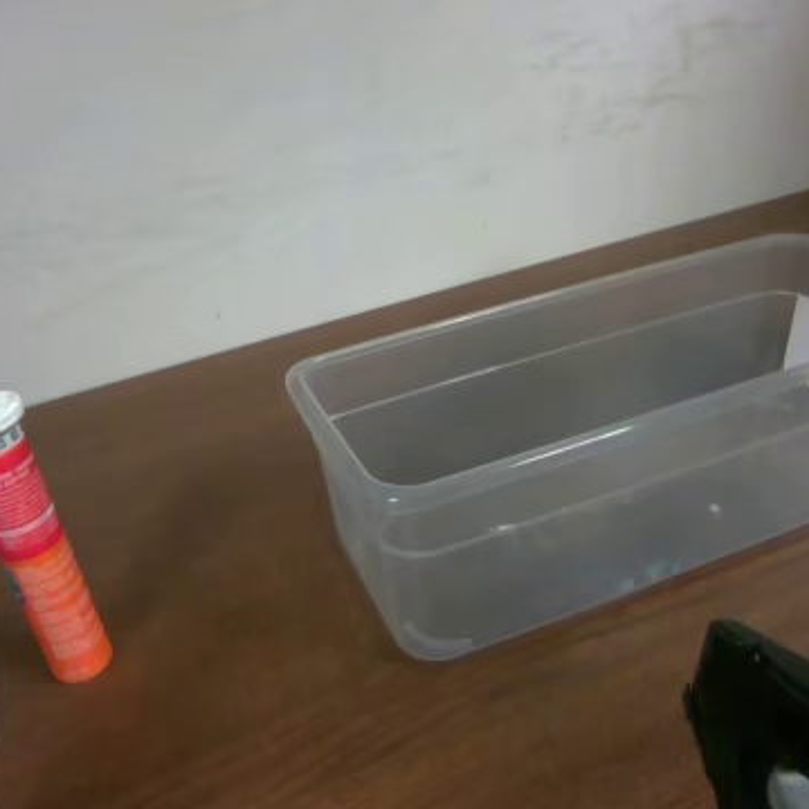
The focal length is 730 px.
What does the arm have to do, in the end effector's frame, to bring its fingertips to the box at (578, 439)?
Right: 8.9 cm, down: 6.2 cm, forward: 17.5 cm
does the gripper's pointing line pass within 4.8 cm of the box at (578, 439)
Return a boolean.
False
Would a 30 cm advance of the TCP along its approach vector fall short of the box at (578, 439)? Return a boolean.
False
